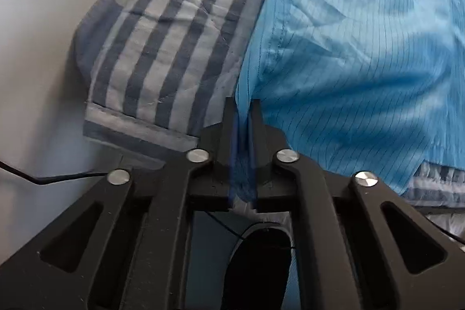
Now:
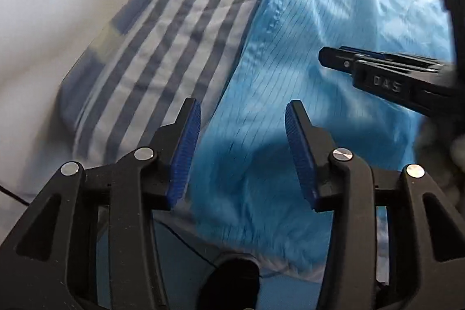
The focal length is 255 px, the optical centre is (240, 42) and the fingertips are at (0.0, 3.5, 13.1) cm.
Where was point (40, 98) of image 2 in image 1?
[53, 50]
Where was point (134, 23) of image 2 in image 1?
out of view
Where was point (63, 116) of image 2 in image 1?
[78, 64]
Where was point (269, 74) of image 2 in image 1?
[301, 6]
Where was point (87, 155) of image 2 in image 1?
[105, 103]
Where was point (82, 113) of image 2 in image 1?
[99, 59]
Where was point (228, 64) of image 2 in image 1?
out of view
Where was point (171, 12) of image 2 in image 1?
out of view
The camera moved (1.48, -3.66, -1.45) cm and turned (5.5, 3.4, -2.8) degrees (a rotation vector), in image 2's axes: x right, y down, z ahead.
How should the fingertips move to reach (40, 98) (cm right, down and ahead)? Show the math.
Same point in image 1: (53, 50)
Lens distortion: too large to triangulate
Estimated depth ≈ 15.4 cm
Right of the camera ≈ -16.1 cm
Down from the camera ≈ 4.5 cm
From the fingertips = (right, down, depth) − fingertips = (-16.1, 4.5, 15.4) − (0.0, 3.5, 13.1) = (-16.1, 1.0, 2.3) cm
Between the fingers? no
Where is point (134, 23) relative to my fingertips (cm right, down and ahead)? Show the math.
Same point in image 1: out of view, so can't triangulate
Estimated depth ≈ 22.7 cm
Right of the camera ≈ -10.0 cm
Down from the camera ≈ -1.8 cm
From the fingertips = (right, down, depth) − fingertips = (-10.0, -1.8, 22.7) − (0.0, 3.5, 13.1) = (-10.0, -5.3, 9.6) cm
Between the fingers? no
